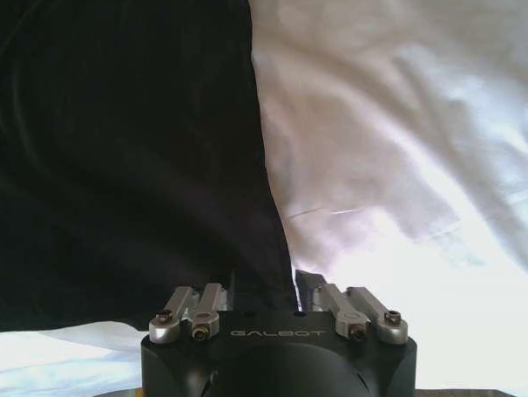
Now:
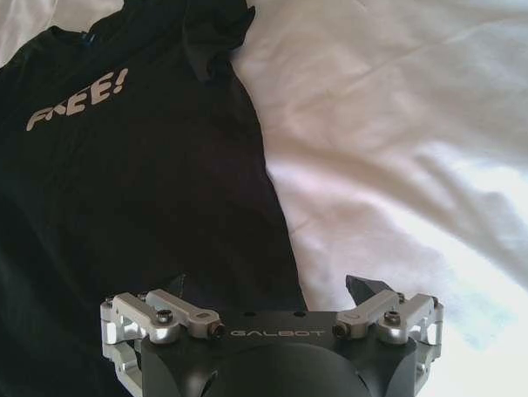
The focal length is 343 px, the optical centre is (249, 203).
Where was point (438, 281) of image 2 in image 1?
[392, 172]
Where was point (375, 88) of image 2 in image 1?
out of view
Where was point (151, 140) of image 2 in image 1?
[129, 16]
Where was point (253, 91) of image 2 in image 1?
out of view
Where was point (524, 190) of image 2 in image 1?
[484, 99]
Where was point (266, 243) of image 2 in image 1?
[237, 126]
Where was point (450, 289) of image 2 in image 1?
[400, 180]
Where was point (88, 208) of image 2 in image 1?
[56, 76]
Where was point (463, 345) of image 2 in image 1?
[402, 228]
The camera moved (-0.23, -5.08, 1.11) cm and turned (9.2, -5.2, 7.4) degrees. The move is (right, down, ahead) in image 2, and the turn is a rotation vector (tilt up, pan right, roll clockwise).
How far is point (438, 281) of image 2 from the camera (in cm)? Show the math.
Match in image 1: (392, 172)
Lens distortion: small
With the camera's turn undone = (392, 172) rotated by (-9.2, 5.2, -7.4) degrees = (427, 206)
Disparity in y = 206 - 281 = -75 px
Pixels from centre = 206 - 203 = 3 px
Depth = (focal length * move down - pixels from centre * move ahead) / disparity = (343 * (-5.08) - 3 * 1.11) / (-75) = (-1742.44 - 3.33) / (-75) = -1745.77 / (-75) = 23.3 cm
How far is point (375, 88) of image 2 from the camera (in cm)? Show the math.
Match in image 1: out of view, so can't triangulate
Estimated depth ~ 30.5 cm
